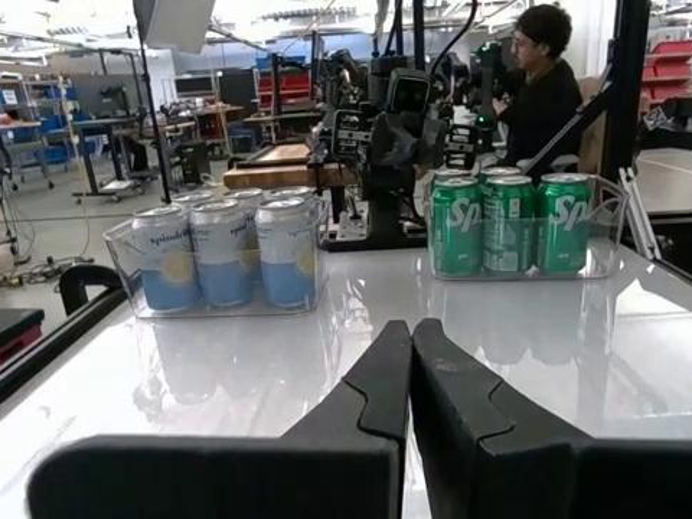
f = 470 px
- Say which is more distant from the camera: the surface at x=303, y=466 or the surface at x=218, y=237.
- The surface at x=218, y=237
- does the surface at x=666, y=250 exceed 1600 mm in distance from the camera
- No
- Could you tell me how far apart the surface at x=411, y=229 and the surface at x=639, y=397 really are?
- Approx. 459 mm
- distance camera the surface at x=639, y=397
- Approx. 355 mm
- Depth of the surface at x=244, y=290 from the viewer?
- Approx. 584 mm
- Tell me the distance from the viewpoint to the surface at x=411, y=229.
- Approx. 768 mm
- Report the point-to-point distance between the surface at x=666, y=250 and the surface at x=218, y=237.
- Approx. 695 mm
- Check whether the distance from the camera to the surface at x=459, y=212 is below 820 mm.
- Yes
